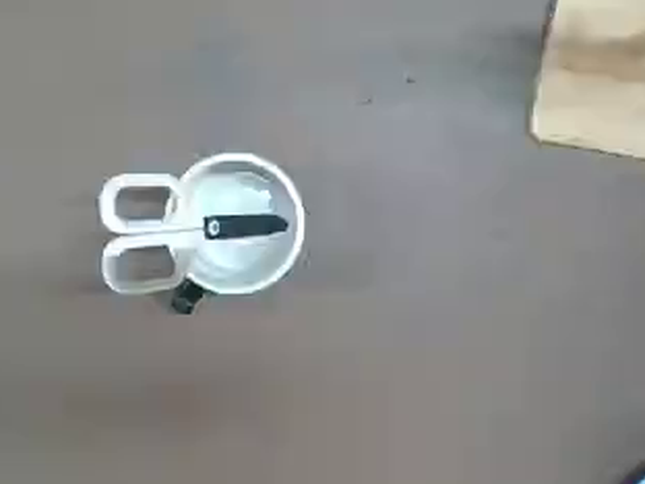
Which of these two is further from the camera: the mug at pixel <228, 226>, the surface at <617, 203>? The surface at <617, 203>.
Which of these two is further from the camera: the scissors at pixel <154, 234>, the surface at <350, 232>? The surface at <350, 232>.
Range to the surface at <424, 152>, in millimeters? Approximately 634mm.
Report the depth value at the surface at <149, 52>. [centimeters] Approximately 61.8cm.
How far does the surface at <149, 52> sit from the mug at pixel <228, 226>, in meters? Approximately 0.160m.
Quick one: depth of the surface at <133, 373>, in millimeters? Approximately 636mm.
